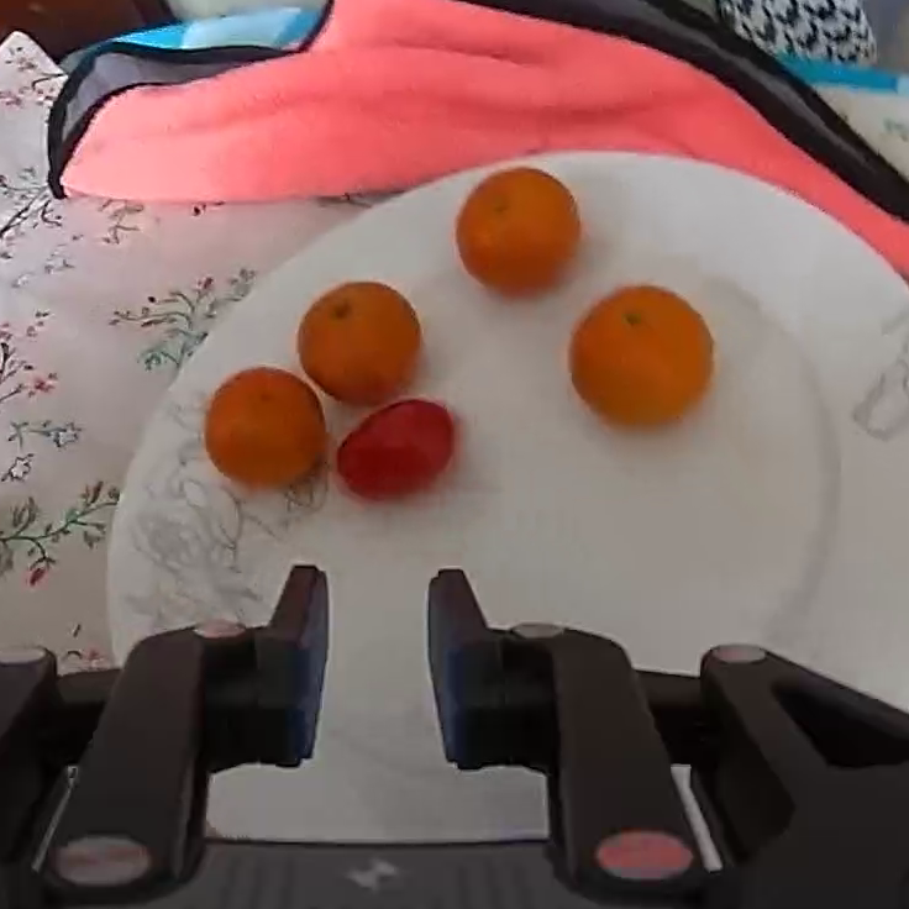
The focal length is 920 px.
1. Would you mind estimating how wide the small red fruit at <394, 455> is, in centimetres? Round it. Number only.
3
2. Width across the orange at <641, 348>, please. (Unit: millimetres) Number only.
32
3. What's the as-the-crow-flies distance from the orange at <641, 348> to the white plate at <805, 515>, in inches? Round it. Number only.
2
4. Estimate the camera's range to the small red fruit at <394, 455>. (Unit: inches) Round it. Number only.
8
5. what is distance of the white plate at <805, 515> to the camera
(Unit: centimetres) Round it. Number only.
18
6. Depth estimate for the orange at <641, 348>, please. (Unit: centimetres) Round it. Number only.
20
